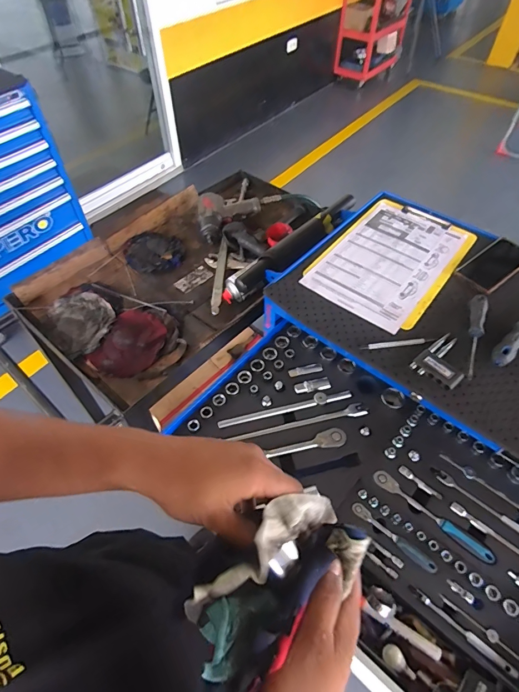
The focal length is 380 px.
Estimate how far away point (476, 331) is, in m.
0.665
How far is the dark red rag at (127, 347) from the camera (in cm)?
85.9
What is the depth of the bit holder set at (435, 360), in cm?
65.2
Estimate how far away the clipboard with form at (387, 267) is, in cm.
81.8
